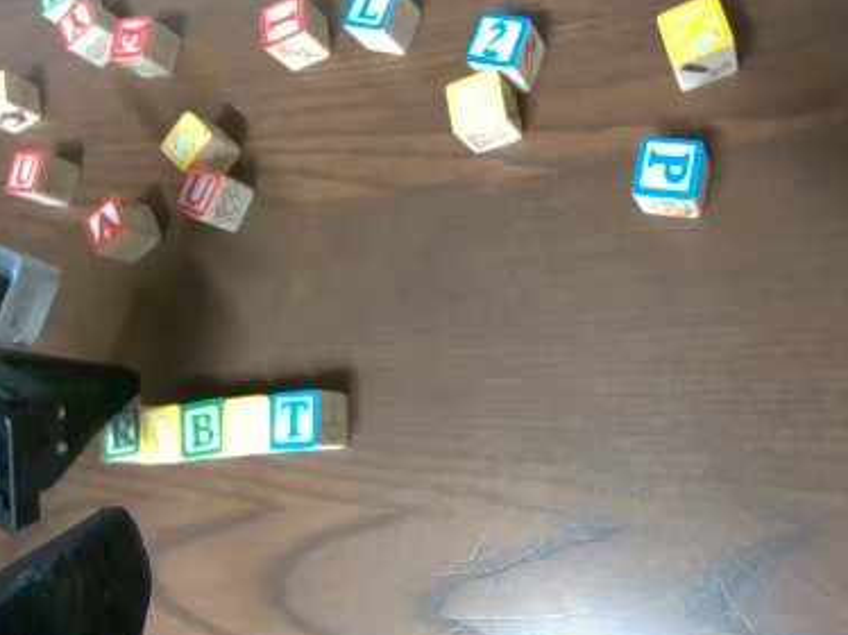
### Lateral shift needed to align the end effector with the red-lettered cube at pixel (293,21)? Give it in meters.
0.126 m left

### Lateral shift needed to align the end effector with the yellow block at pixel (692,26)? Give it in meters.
0.092 m right

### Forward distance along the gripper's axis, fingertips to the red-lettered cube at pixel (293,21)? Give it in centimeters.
approximately 39.6 cm

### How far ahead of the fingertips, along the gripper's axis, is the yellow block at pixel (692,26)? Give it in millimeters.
approximately 300 mm

